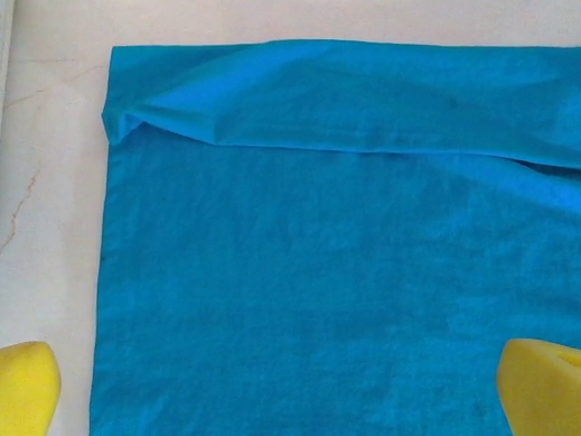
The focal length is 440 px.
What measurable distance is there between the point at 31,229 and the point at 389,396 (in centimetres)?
23.8

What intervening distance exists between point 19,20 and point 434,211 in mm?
340

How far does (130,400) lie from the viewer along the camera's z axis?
0.242 m

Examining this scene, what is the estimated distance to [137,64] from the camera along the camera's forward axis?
0.302m

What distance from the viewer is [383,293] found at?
262mm

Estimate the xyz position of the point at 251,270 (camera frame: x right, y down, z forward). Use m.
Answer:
(-0.024, 0.031, 0.266)

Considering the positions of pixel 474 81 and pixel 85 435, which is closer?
pixel 85 435

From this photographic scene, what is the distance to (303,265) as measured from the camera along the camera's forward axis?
0.876 feet

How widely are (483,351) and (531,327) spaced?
0.031 meters

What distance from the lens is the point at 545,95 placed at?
294 millimetres

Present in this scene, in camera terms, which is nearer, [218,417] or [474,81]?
[218,417]

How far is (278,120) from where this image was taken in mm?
294

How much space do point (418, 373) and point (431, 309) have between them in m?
0.036

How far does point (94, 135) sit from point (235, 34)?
0.128 m

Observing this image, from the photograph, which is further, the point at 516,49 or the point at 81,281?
the point at 516,49

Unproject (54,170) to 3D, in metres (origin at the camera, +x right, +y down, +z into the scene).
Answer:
(-0.159, -0.032, 0.287)

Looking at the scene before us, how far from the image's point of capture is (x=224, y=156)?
0.947 feet

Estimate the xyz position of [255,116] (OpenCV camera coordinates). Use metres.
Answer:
(-0.024, -0.069, 0.295)

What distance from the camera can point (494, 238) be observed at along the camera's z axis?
27.2 centimetres

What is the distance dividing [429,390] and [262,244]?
123mm

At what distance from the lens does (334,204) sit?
10.99 inches
